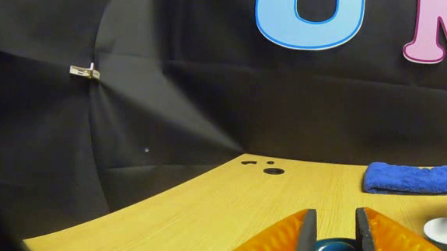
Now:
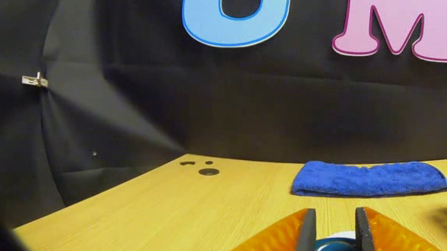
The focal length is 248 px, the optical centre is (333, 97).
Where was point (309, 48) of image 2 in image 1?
[380, 54]
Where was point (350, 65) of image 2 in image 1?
[417, 71]
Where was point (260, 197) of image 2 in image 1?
[330, 195]
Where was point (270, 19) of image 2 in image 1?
[345, 24]
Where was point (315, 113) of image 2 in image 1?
[383, 117]
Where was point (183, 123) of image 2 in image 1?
[245, 123]
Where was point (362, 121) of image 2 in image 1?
[426, 125]
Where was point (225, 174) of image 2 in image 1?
[291, 173]
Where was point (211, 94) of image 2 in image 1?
[281, 94]
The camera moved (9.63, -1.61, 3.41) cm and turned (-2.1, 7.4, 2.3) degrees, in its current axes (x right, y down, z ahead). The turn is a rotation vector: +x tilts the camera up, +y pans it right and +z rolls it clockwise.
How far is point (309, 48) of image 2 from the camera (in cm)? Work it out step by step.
In image 1: (380, 54)
Lens distortion: too large to triangulate
Estimated depth ≈ 59.3 cm
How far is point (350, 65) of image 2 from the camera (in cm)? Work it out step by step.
In image 1: (417, 71)
Lens distortion: too large to triangulate
Estimated depth ≈ 61.3 cm
